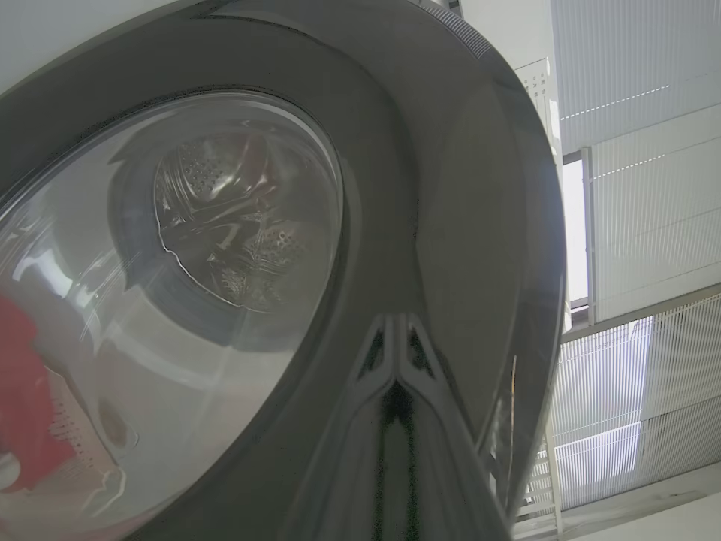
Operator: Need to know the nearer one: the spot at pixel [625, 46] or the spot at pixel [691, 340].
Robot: The spot at pixel [625, 46].
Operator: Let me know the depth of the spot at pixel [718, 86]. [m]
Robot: 1.19 m.
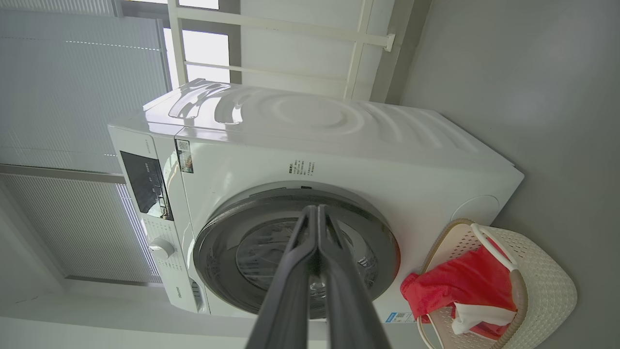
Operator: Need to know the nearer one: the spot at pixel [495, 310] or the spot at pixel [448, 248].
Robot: The spot at pixel [495, 310].
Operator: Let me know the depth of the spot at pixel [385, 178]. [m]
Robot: 0.46 m.
